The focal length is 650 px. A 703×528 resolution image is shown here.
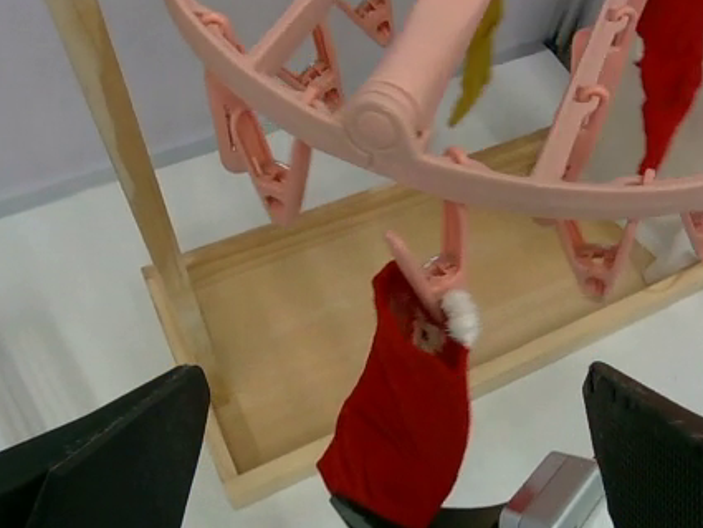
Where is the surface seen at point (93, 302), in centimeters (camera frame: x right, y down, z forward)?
(-25.7, 3.9, 65.7)

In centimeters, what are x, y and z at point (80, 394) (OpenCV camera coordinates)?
(-25.2, 12.2, 60.7)

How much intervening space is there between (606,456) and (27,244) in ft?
2.24

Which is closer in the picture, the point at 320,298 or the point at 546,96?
the point at 320,298

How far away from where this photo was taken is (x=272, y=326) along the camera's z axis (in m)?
0.65

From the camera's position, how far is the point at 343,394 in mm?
613

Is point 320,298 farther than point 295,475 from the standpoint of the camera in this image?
Yes

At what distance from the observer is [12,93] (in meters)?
0.63

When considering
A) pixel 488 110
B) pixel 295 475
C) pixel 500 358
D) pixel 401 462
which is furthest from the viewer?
pixel 488 110

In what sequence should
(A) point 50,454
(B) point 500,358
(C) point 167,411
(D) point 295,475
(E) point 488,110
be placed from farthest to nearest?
(E) point 488,110 > (B) point 500,358 > (D) point 295,475 > (C) point 167,411 > (A) point 50,454

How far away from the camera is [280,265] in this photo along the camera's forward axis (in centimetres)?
68.3

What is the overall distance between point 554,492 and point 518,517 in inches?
0.64

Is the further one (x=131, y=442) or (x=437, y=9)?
(x=437, y=9)

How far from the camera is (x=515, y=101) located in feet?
2.72

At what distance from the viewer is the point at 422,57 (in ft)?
0.63

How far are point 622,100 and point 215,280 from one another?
17.55 inches

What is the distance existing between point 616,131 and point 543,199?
524 mm

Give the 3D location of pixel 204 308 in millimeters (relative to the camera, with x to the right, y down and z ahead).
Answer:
(-147, 45, 653)

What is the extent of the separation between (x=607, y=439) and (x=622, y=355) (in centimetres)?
57.1

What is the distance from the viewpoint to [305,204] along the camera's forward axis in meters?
0.73

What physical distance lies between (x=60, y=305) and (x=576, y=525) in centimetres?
57.4

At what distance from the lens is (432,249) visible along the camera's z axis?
2.301 ft

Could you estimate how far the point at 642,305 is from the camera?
24.68 inches
